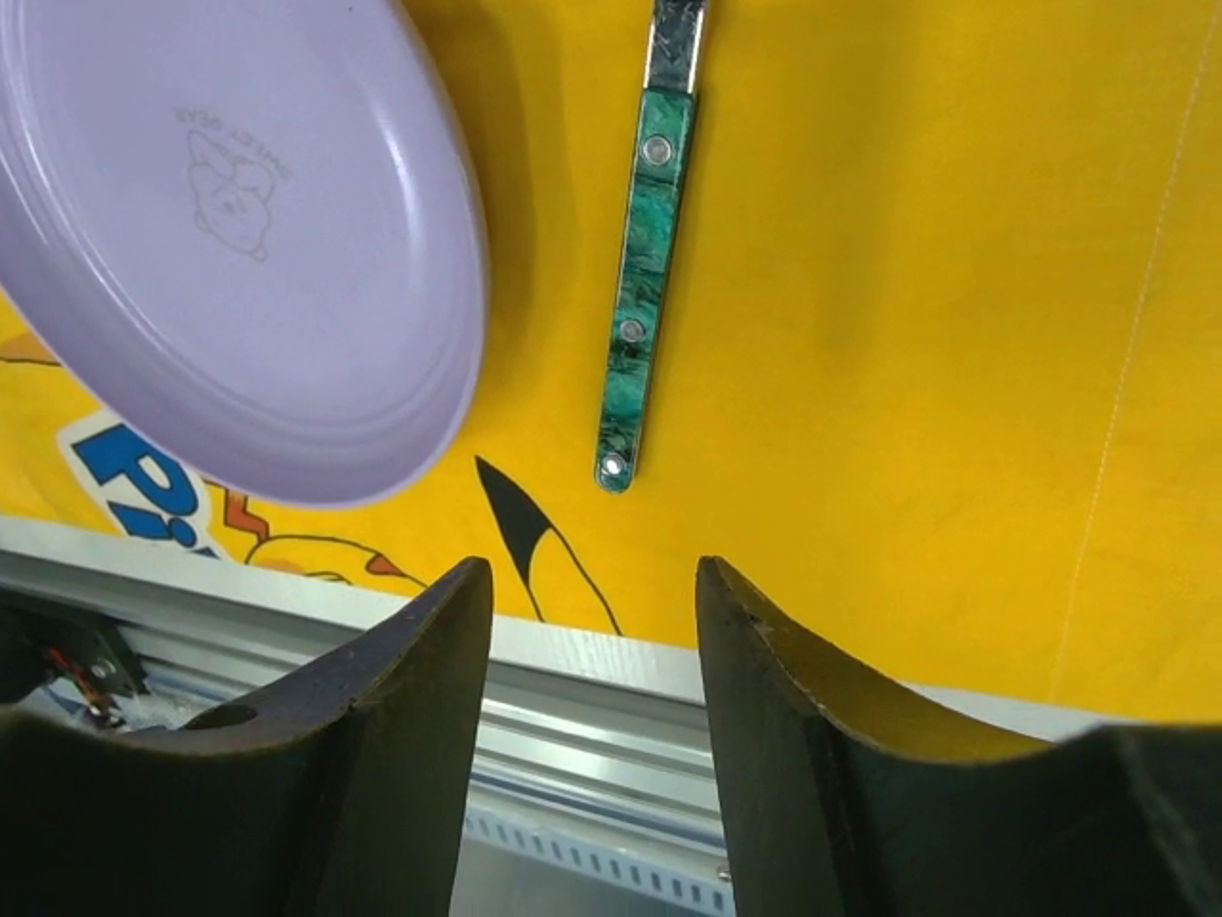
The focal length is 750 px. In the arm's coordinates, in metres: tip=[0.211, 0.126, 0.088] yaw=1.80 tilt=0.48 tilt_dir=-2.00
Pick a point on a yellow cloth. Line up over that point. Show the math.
Yellow cloth: pixel (936, 411)
Going straight down, the gripper lands at: (697, 399)
Offset right in the image: about 0.061 m
Offset up in the image: about 0.009 m
Image right, in the arm's axes = (cos(yaw), sin(yaw)) = (cos(1.80), sin(1.80)) = (-0.227, 0.974)
Image up, in the arm's axes = (-sin(yaw), cos(yaw)) = (-0.974, -0.227)
Move = offset right * image right + offset up * image up = 0.061 * (-0.227, 0.974) + 0.009 * (-0.974, -0.227) = (-0.023, 0.057) m
Goal = tip + move = (0.211, 0.126) + (-0.023, 0.057) = (0.188, 0.183) m
Distance to move = sqrt((-0.023)^2 + 0.057^2) = 0.061 m
Lined up before moving (within 0.02 m)? 0.061 >= 0.02, so no
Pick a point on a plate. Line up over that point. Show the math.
Plate: pixel (243, 228)
Going straight down, the gripper lands at: (697, 399)
Offset right in the image: about -0.147 m
Offset up in the image: about 0.030 m
Image right, in the arm's axes = (cos(yaw), sin(yaw)) = (cos(1.80), sin(1.80)) = (-0.227, 0.974)
Image up, in the arm's axes = (-sin(yaw), cos(yaw)) = (-0.974, -0.227)
Move = offset right * image right + offset up * image up = -0.147 * (-0.227, 0.974) + 0.030 * (-0.974, -0.227) = (0.004, -0.150) m
Goal = tip + move = (0.211, 0.126) + (0.004, -0.150) = (0.215, -0.024) m
Distance to move = sqrt(0.004^2 + (-0.150)^2) = 0.150 m
Lined up before moving (within 0.02 m)? 0.150 >= 0.02, so no
